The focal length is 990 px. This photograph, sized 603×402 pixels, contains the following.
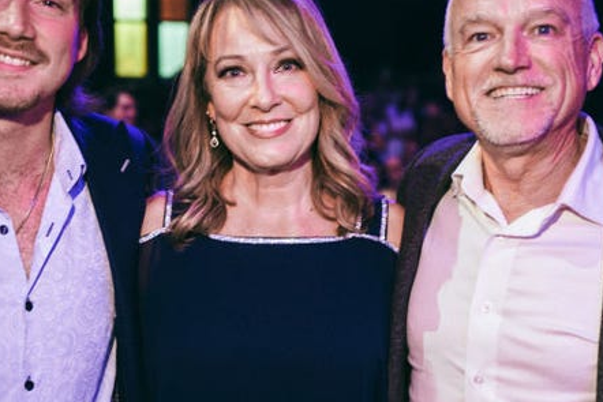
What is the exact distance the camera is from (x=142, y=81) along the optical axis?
32.3 ft

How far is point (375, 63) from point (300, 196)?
928 centimetres

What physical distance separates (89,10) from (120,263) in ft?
1.82

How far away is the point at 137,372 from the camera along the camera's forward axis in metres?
1.87

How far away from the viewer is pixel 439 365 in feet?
5.80

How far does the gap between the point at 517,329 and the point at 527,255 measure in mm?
131

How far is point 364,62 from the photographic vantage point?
36.8 feet

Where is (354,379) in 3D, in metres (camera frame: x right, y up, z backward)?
(0.10, -0.33, -1.80)

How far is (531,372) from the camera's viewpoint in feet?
5.50

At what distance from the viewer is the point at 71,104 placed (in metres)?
2.14

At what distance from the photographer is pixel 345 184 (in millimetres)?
2036

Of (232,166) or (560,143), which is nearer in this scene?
(560,143)

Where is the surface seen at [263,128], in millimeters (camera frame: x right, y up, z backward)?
(-75, 142, -1982)

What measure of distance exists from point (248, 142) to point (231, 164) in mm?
173

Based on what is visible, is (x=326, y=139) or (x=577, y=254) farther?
(x=326, y=139)

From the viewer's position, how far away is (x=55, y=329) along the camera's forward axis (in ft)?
5.82

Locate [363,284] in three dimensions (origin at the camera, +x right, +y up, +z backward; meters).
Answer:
(0.12, -0.16, -1.91)

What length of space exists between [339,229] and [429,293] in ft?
0.88

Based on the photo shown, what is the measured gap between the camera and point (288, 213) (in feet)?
6.67

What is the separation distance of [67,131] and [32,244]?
0.27m
